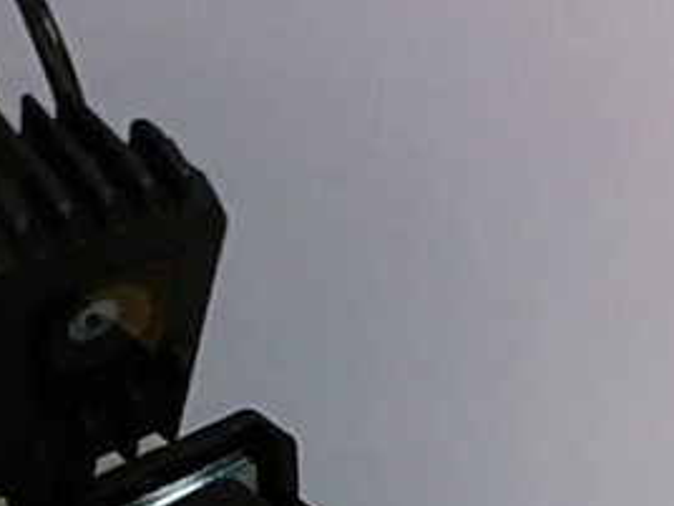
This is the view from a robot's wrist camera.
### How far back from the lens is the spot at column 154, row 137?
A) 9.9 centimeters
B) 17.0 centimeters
A) 9.9 centimeters

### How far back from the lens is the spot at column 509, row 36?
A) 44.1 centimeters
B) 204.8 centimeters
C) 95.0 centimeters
A) 44.1 centimeters

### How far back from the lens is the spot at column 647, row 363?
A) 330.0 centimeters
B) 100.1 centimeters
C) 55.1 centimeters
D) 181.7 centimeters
C) 55.1 centimeters

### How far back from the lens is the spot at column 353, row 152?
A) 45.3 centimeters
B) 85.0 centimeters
A) 45.3 centimeters

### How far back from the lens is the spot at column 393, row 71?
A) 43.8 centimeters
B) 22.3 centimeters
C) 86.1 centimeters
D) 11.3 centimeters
A) 43.8 centimeters

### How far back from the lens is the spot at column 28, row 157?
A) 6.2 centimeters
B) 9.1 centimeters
B) 9.1 centimeters

